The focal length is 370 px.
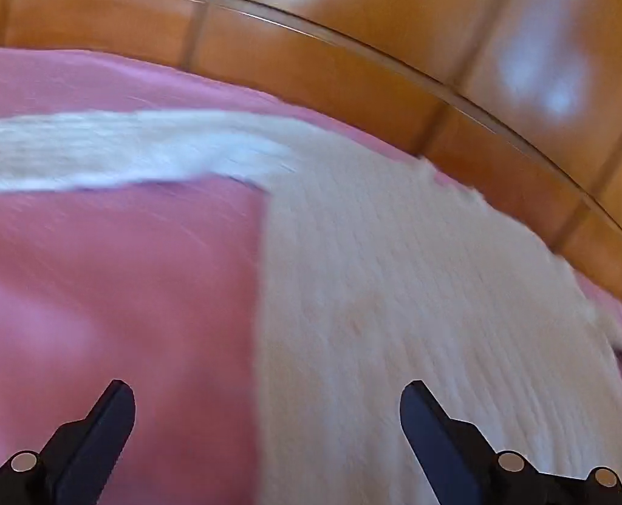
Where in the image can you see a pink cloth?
(25, 307)

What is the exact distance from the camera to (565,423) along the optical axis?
0.748 ft

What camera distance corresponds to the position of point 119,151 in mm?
269

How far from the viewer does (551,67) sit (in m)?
0.490

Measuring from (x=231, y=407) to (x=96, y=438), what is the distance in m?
0.093

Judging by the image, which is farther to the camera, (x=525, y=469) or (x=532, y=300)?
(x=532, y=300)

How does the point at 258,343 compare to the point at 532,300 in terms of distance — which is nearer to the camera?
the point at 258,343

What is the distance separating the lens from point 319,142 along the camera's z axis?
40.3cm

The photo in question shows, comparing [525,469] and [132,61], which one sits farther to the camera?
[132,61]

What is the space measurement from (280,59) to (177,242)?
16.63 inches

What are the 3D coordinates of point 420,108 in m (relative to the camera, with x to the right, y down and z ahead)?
(0.184, -0.239, 0.572)

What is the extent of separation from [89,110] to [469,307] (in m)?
0.413

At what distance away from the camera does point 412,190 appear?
40.4 cm

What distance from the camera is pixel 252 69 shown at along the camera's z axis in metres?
0.537

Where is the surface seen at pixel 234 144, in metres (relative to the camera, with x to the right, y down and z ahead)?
(-0.069, -0.101, 0.334)

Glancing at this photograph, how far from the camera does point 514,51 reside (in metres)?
0.486

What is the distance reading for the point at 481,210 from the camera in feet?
1.508

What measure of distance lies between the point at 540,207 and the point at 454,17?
41.5cm
